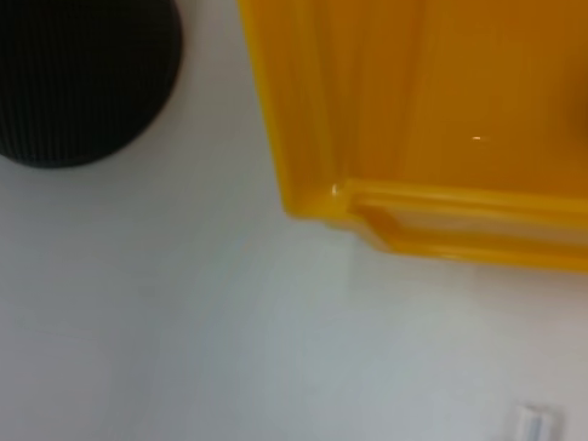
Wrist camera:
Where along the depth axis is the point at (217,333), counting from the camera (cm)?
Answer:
21.5 cm
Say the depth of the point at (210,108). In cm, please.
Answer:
23.5 cm
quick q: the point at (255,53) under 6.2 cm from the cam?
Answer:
No
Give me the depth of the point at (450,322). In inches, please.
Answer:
7.8 in
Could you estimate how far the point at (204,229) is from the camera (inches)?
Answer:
8.9 in
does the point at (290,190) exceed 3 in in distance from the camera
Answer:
Yes
